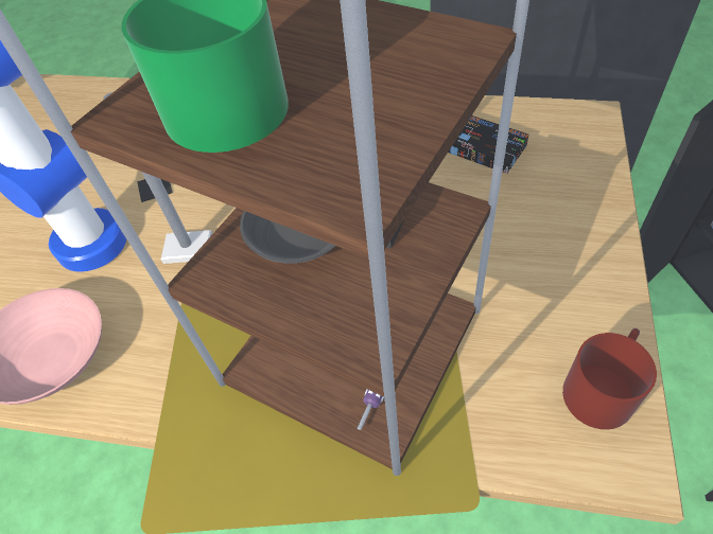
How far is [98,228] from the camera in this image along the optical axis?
88.8cm

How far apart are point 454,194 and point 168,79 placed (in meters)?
0.360

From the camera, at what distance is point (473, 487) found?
650mm

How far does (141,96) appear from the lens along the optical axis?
444mm

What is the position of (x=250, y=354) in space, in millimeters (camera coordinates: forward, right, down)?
(766, -141, 117)

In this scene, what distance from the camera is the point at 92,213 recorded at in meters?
0.874

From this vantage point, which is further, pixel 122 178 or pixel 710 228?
pixel 710 228

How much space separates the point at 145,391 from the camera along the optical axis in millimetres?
764

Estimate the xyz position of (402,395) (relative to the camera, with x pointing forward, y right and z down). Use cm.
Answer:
(71.0, 5.8, 16.2)

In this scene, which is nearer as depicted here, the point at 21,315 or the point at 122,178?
the point at 21,315

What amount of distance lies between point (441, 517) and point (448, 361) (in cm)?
85.1

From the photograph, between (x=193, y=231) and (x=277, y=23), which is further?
(x=193, y=231)

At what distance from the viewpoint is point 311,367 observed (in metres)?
0.746

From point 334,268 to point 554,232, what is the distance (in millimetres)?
436

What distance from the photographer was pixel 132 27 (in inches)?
14.66

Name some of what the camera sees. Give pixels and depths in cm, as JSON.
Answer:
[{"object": "bowl", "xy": [33, 346], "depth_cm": 81.8}, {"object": "mug", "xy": [610, 375], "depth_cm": 71.4}]

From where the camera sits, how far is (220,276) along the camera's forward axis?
0.591 metres

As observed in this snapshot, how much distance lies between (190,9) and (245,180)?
0.135 meters
